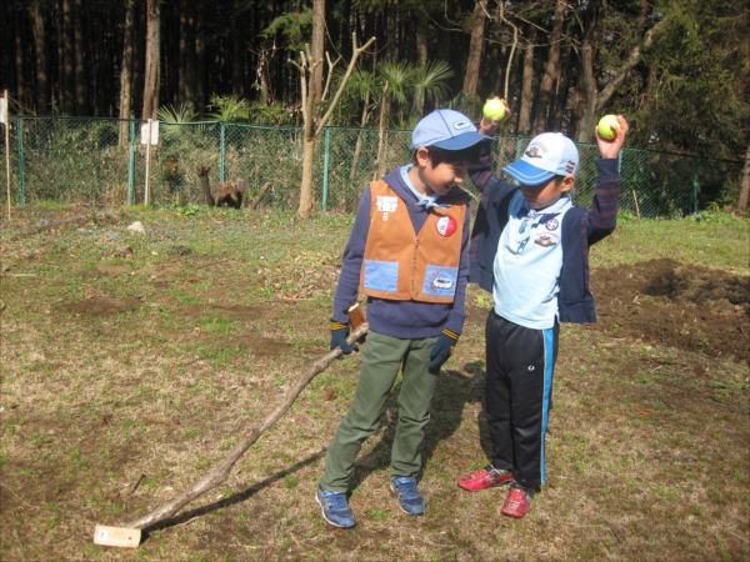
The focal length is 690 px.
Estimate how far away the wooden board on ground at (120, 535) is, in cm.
313.7
